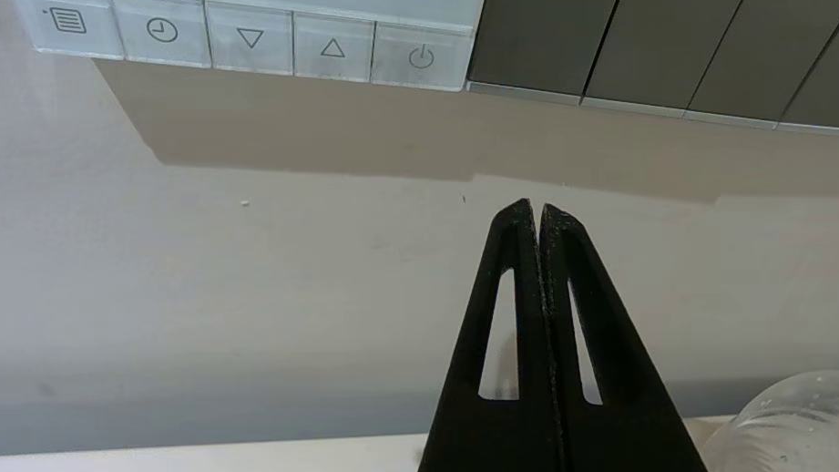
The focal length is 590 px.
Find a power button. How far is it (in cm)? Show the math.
Location: (420, 54)
Edges: (374, 53), (467, 62)
Apparent size = √((467 - 374)² + (62 - 53)²) = 93 px
Physical size ≈ 2.0 cm
Distance from the camera = focal length · physical size / apparent size = 590 · 2.0 / 93 = 12.7 cm
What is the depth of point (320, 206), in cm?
18.0
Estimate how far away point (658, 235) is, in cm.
21.7
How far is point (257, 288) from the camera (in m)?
0.206
